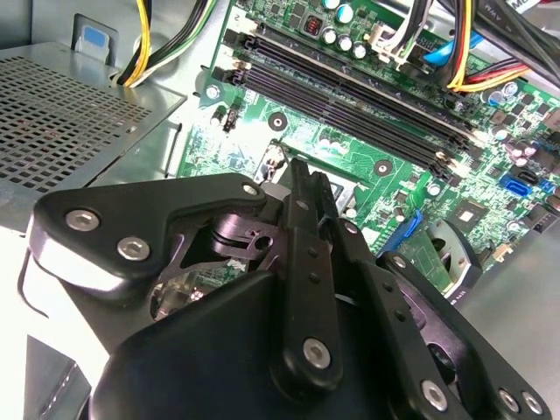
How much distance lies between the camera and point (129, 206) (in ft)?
0.271

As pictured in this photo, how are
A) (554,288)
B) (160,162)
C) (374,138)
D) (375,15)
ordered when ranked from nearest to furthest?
1. (375,15)
2. (374,138)
3. (160,162)
4. (554,288)

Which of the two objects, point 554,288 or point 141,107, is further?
point 554,288

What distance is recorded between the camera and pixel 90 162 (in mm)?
131

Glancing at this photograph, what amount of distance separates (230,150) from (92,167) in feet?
0.357

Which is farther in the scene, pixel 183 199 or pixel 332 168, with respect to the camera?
pixel 332 168

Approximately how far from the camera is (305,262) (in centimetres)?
9.1

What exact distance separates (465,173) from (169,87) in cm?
19.0

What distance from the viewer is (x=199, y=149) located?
0.754 feet

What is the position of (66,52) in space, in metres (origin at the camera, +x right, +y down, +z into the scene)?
(-0.126, -0.091, 0.202)

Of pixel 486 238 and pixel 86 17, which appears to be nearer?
pixel 86 17

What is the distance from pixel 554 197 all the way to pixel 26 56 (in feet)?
1.061

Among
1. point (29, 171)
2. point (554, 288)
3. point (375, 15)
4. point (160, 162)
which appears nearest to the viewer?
point (29, 171)

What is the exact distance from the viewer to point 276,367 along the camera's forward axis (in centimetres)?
6.4

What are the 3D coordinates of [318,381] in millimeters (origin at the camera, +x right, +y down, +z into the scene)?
(7, 31, 61)

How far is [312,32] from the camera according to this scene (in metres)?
0.182

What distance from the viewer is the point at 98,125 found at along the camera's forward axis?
6.09 inches

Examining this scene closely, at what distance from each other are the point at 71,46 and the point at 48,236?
0.196 meters

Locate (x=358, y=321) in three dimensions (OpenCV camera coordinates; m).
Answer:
(0.021, 0.030, 0.090)

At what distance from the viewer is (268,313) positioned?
78 mm

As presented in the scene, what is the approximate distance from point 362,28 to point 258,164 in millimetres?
102

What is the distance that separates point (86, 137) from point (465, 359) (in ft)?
0.511

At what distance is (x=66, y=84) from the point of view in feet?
0.565
